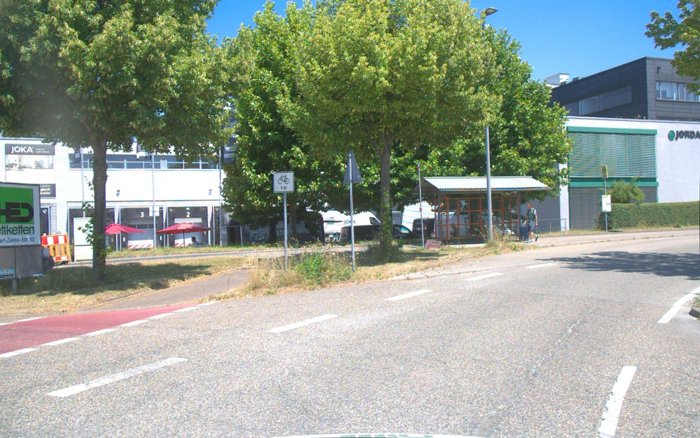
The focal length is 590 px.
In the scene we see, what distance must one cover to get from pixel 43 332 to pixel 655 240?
23.7 metres

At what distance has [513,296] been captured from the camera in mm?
10400

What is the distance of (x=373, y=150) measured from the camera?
62.3 ft

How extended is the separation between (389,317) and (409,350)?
7.02 feet

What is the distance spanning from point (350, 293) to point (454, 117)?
25.9 feet

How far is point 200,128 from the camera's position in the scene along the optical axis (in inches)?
582

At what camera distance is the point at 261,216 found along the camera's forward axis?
29.3m

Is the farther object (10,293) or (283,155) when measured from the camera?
(283,155)

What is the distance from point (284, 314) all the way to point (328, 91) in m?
8.19

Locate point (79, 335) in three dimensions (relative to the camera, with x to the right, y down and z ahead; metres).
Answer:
(-4.07, 1.68, 8.65)

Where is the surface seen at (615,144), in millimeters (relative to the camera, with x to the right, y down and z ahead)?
(17074, -4432, 38737)

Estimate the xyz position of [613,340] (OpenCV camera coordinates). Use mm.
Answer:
(3053, 1415, 6989)

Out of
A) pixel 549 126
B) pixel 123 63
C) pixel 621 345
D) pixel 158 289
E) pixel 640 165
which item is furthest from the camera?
pixel 640 165

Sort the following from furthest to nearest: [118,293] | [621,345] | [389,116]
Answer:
[389,116]
[118,293]
[621,345]

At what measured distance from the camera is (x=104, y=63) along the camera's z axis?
11673 millimetres

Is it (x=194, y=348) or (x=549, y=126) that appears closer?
(x=194, y=348)

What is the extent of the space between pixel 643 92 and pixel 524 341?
66164 millimetres

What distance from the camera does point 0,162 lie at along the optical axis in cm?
4638

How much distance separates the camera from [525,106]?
27695 millimetres

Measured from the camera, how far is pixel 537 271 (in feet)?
45.9

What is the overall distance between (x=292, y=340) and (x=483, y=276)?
696 centimetres

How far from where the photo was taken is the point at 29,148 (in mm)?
46978

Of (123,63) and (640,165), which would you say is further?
(640,165)
